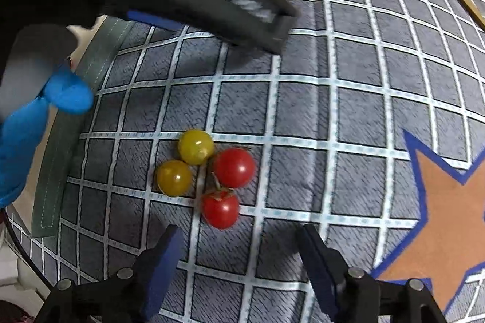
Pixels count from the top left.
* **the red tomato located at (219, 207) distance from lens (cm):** 12
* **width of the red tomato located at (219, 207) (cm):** 2
